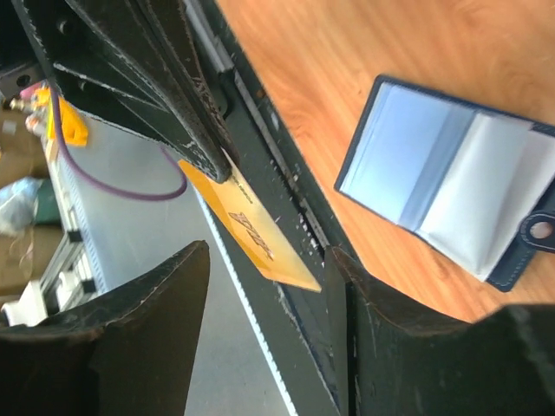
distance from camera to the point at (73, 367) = 0.054 meters
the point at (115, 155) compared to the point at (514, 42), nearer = The point at (514, 42)
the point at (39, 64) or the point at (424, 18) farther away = The point at (424, 18)
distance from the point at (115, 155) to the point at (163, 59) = 0.552 meters
